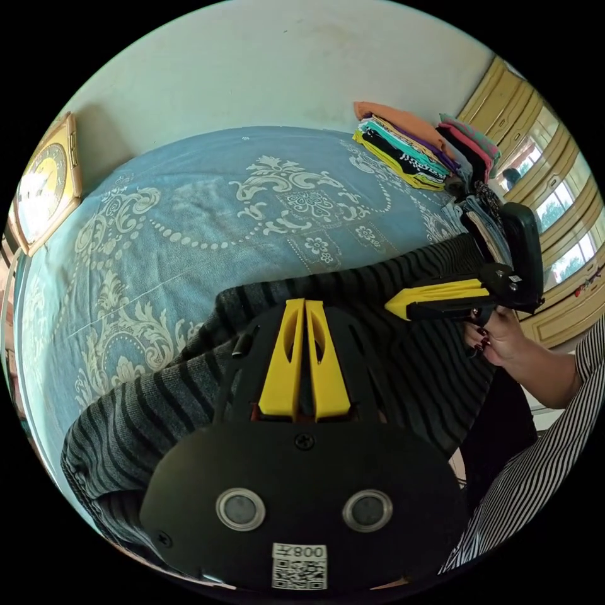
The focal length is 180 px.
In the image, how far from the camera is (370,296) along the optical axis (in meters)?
0.250

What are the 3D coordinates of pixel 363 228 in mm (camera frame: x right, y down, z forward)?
(137, -186, 375)

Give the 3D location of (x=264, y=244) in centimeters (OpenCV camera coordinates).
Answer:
(-7.1, -11.3, 29.8)

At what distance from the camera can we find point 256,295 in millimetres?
221

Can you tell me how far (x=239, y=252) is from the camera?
28.1 centimetres

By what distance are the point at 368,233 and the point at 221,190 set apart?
35.3 centimetres

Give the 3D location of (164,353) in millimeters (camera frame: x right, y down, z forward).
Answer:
(-199, 64, 201)

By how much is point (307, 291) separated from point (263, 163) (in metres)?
0.430

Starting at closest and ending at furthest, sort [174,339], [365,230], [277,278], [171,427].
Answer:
[171,427], [174,339], [277,278], [365,230]

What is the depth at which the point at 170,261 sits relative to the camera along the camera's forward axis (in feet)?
0.810

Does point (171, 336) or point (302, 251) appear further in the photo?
point (302, 251)

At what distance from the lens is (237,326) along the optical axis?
0.212 m

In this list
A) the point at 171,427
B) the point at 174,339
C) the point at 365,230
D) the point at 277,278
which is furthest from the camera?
the point at 365,230

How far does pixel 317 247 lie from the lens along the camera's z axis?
1.055 feet

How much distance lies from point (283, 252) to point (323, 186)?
26.5cm

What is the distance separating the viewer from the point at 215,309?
0.693 ft

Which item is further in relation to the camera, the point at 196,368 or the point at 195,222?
the point at 195,222

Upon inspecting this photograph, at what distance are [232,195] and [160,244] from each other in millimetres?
185

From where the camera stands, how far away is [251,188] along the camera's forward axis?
344 mm

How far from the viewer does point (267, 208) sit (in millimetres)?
331

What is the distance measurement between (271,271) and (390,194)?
0.509 metres

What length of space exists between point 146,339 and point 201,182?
372mm
